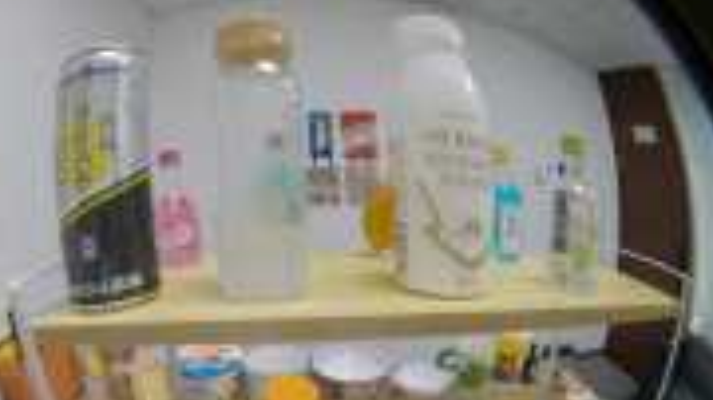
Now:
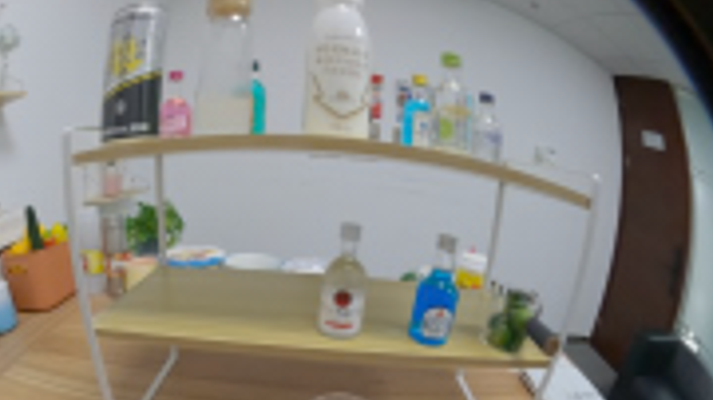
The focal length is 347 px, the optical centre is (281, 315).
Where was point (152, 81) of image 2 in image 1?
[135, 190]
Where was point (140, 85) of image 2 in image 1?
[117, 200]
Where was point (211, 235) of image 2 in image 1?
hidden
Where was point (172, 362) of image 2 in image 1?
out of view
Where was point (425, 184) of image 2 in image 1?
hidden
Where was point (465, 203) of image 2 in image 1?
hidden
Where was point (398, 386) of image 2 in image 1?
out of view
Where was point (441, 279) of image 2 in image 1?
out of view
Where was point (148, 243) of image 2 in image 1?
hidden
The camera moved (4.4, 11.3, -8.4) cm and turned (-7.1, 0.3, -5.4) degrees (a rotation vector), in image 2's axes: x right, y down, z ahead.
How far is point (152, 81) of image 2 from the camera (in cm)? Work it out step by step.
Match in image 1: (135, 190)
Lens distortion: too large to triangulate
Depth by eye: about 22.9 cm
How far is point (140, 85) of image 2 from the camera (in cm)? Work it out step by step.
Match in image 1: (117, 200)
Lens distortion: too large to triangulate
Depth by eye: about 22.3 cm
